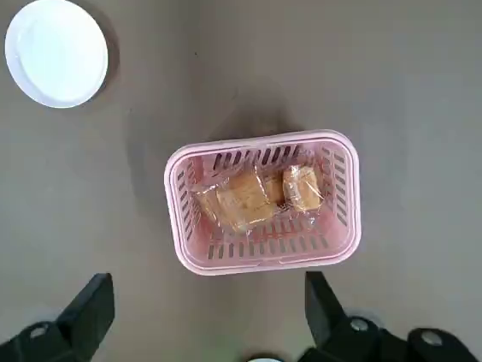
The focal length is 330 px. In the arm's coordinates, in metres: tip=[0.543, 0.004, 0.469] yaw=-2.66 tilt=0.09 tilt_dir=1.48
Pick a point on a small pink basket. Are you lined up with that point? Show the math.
Small pink basket: at (260, 255)
Going straight down, the gripper lands at: (238, 140)
Gap right in the picture ≈ 0.037 m
Gap up in the picture ≈ -0.155 m
Picture right, in the arm's axes = (cos(yaw), sin(yaw)) = (cos(-2.66), sin(-2.66)) = (-0.886, -0.463)
Picture up, in the arm's axes = (-sin(yaw), cos(yaw)) = (0.463, -0.886)
Move = gap right × picture right + gap up × picture up = 0.037 × (-0.886, -0.463) + (-0.155) × (0.463, -0.886) = (-0.105, 0.120) m
New position = tip + move = (0.543, 0.004) + (-0.105, 0.120) = (0.438, 0.124) m
Length of the move = √((-0.105)² + 0.120²) = 0.159 m
Lined up (within 0.02 m)? 0.159 ≥ 0.02, so no
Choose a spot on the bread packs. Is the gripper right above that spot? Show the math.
Bread packs: at (250, 195)
Going straight down, the gripper lands at: (238, 140)
Gap right in the picture ≈ 0.022 m
Gap up in the picture ≈ -0.066 m
Picture right, in the arm's axes = (cos(yaw), sin(yaw)) = (cos(-2.66), sin(-2.66)) = (-0.886, -0.463)
Picture up, in the arm's axes = (-sin(yaw), cos(yaw)) = (0.463, -0.886)
Move = gap right × picture right + gap up × picture up = 0.022 × (-0.886, -0.463) + (-0.066) × (0.463, -0.886) = (-0.050, 0.048) m
New position = tip + move = (0.543, 0.004) + (-0.050, 0.048) = (0.493, 0.052) m
Length of the move = √((-0.050)² + 0.048²) = 0.069 m
Lined up (within 0.02 m)? 0.069 ≥ 0.02, so no
